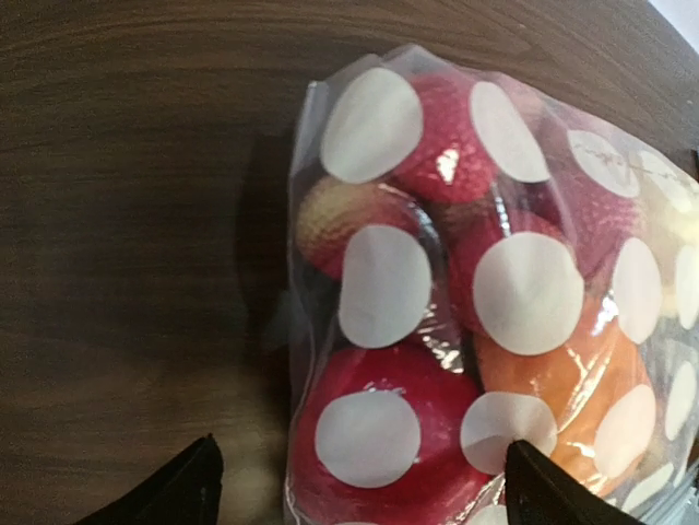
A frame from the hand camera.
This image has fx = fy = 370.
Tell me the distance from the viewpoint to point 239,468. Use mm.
Roughly 145 mm.

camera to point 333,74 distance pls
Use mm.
Roughly 160 mm.

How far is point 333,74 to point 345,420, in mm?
Roughly 151 mm.

